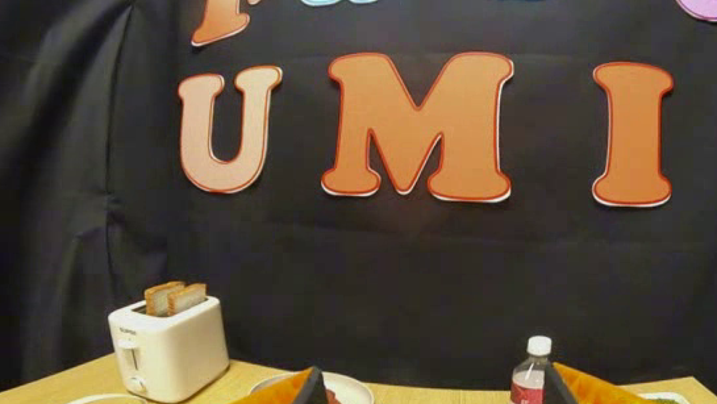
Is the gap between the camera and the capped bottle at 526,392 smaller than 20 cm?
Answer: no
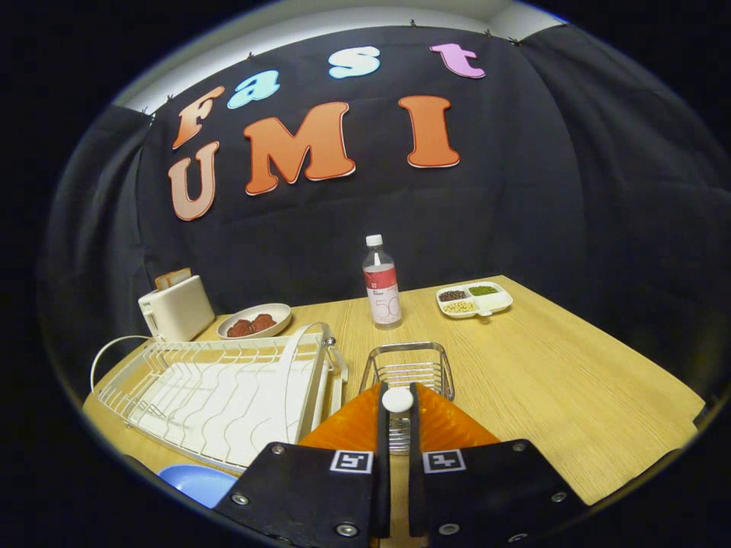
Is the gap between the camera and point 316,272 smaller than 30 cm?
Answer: no
